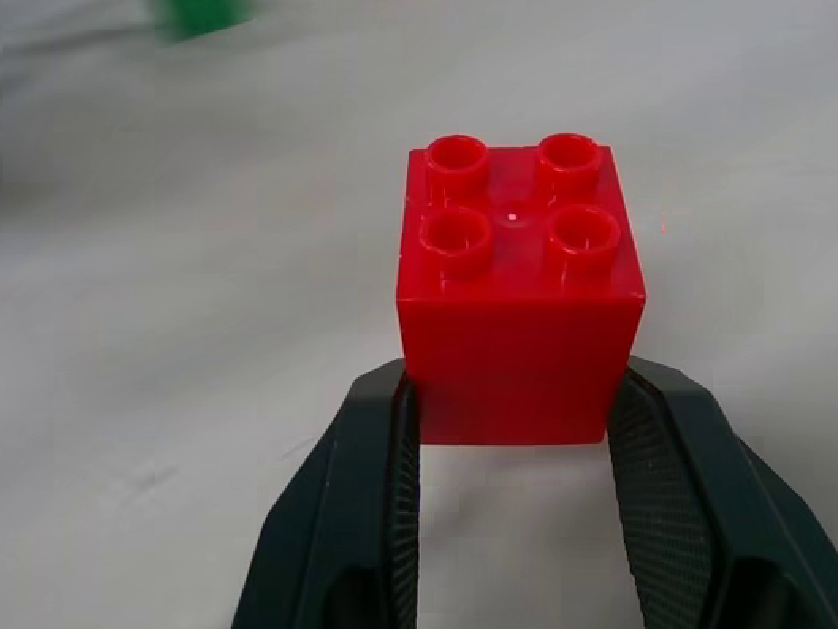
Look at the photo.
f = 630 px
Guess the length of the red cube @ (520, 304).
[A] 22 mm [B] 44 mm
[B]

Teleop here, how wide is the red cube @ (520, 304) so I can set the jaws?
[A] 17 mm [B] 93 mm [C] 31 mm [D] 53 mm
[C]

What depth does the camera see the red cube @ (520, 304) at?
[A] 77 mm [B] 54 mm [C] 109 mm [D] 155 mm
[A]

